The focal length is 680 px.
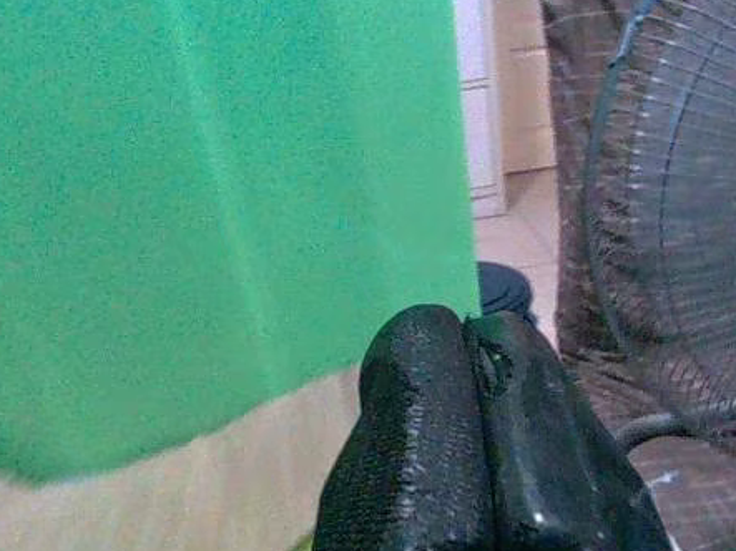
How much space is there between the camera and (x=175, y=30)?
23.1cm

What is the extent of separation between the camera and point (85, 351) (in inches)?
10.97

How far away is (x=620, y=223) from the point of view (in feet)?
1.405

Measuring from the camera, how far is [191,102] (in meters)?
0.241

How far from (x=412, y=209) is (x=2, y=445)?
20.2 cm

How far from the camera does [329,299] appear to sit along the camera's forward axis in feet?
0.911

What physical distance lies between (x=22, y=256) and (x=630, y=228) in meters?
0.337

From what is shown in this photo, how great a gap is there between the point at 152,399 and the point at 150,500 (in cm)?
4.4

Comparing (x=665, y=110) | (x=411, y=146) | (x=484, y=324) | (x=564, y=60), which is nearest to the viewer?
(x=484, y=324)

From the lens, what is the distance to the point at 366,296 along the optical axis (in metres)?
0.279

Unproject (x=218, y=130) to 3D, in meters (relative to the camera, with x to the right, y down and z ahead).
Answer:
(-0.054, -0.052, 0.246)

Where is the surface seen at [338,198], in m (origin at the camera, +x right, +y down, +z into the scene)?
(-0.012, -0.029, 0.261)

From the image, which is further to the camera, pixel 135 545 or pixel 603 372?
pixel 603 372

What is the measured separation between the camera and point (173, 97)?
24.0 centimetres

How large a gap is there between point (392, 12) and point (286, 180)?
71mm

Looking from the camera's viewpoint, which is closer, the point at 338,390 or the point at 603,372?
the point at 338,390

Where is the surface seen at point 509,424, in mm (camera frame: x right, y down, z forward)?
(14, 15, 65)

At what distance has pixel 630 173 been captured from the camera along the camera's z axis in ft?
1.342

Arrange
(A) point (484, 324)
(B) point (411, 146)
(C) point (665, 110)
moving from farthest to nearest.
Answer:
(C) point (665, 110), (B) point (411, 146), (A) point (484, 324)

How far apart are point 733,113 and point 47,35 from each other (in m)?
0.341

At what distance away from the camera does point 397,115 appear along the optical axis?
0.250 metres

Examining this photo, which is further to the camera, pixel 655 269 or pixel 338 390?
pixel 655 269
